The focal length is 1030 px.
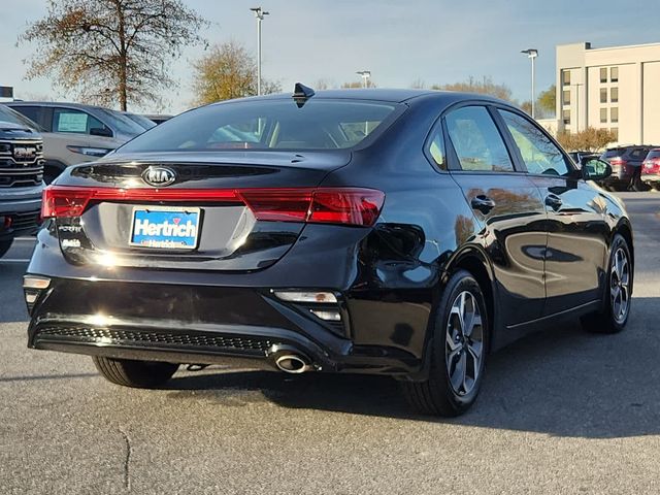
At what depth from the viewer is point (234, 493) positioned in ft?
11.8

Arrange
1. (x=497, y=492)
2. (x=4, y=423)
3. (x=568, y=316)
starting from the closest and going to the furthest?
(x=497, y=492) → (x=4, y=423) → (x=568, y=316)

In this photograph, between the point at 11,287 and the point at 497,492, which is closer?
the point at 497,492

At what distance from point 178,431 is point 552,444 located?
1558mm

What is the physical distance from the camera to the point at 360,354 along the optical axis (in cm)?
411

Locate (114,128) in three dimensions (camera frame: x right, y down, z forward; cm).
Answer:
(-330, -183, 1590)

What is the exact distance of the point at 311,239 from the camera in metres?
4.03

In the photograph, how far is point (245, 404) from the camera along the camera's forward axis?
15.9 ft

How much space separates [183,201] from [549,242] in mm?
2381

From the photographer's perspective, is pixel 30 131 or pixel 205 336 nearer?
pixel 205 336

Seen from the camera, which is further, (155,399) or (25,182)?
(25,182)

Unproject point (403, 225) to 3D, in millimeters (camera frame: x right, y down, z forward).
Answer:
(302, -91, 4238)

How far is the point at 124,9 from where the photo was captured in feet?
97.1

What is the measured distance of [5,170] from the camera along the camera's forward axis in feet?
30.9

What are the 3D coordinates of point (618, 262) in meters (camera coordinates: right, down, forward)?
(1.94, 0.10, 6.97)

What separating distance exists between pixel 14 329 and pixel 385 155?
3.47 m

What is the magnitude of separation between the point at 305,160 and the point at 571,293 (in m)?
2.41

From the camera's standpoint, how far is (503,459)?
4.00m

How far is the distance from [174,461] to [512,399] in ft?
5.87

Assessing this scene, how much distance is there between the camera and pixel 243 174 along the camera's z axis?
416 centimetres

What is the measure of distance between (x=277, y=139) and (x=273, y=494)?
1.81 meters

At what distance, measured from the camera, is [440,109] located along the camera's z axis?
5.03 metres

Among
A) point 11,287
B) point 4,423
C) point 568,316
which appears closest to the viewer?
point 4,423
